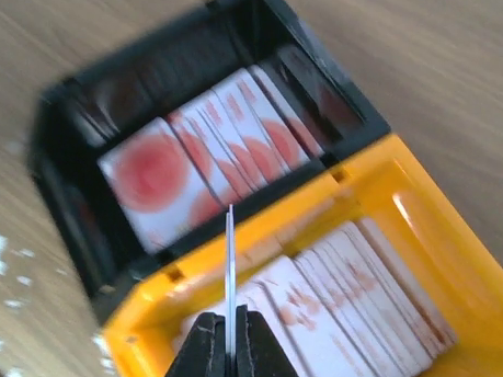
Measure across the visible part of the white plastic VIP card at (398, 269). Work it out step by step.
Actual size ≈ 8.4 cm
Edges: (362, 218), (452, 344)
Size in pixels = √((452 - 362)² + (344 - 218)²) = 155 px
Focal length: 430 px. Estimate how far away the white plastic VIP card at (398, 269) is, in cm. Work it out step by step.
Depth = focal length × actual size / size in pixels = 430 × 8.4 / 155 = 23.3 cm
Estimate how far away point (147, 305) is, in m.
0.194
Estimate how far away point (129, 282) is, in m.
0.200
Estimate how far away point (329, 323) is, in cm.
23.8
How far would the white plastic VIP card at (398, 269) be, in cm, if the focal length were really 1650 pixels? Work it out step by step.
Depth = focal length × actual size / size in pixels = 1650 × 8.4 / 155 = 89.4 cm
